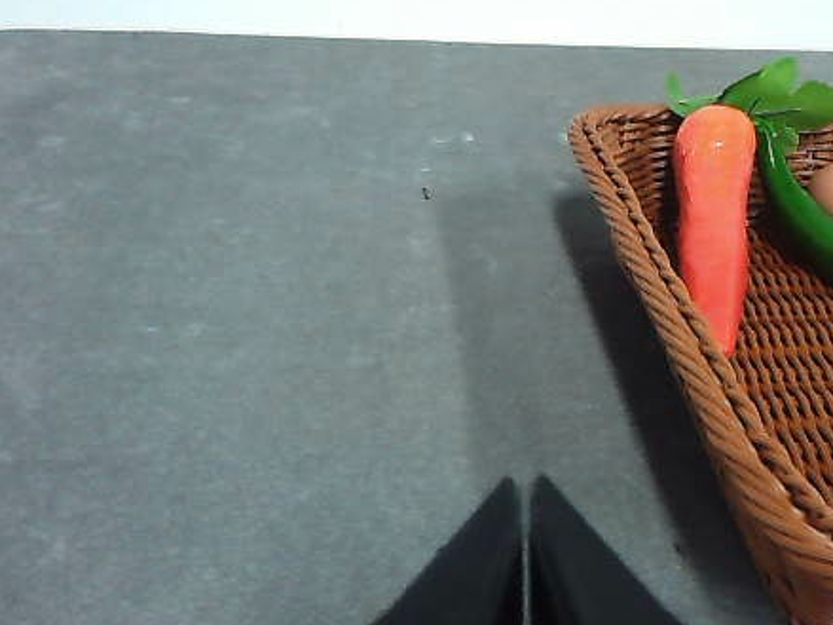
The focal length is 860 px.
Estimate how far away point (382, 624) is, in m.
0.08
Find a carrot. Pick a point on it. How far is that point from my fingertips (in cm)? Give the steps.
Where the fingertips would meet: at (533, 500), depth ≈ 12.3 cm
Carrot: at (716, 139), depth ≈ 38.8 cm
Forward = object depth - fingertip depth = 38.8 - 12.3 = 26.5 cm
Right of the fingertips ≈ 8.4 cm
Down from the fingertips ≈ -9.9 cm
Total distance = √(forward² + right² + down²) = √(26.5² + 8.4² + (-9.9)²) = 29.5 cm
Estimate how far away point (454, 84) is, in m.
0.63
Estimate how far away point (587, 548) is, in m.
0.10
